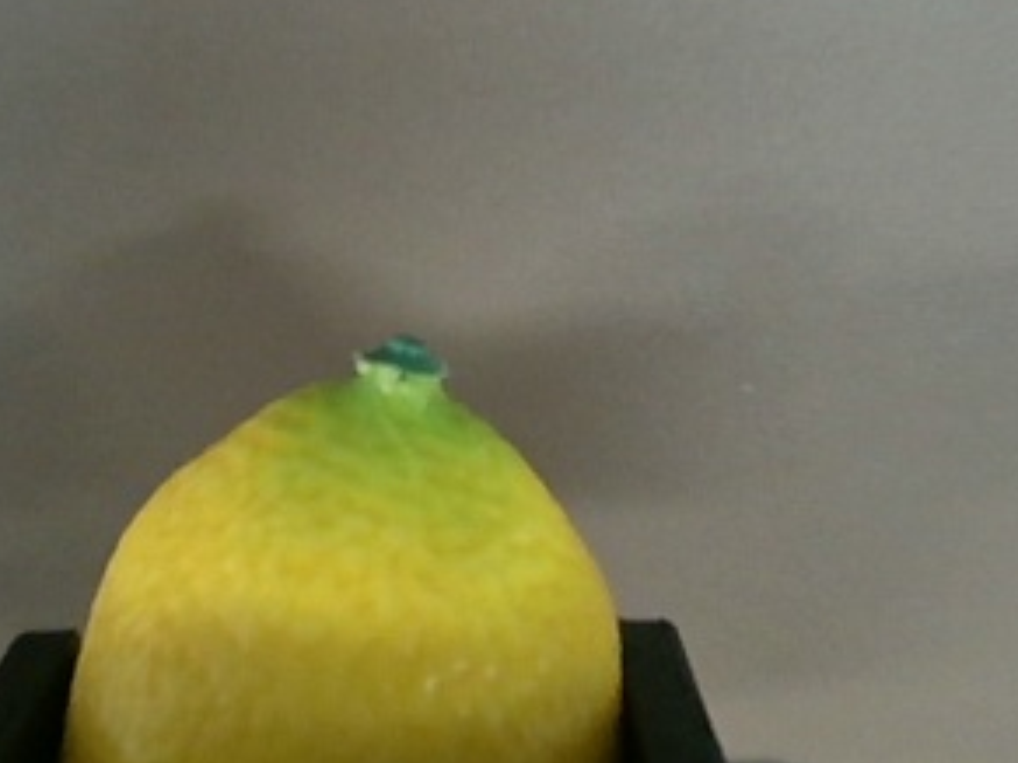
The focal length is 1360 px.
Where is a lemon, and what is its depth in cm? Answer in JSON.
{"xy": [344, 754], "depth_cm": 11.8}
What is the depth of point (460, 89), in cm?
20.0
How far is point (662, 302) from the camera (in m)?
0.212
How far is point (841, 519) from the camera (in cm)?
22.4
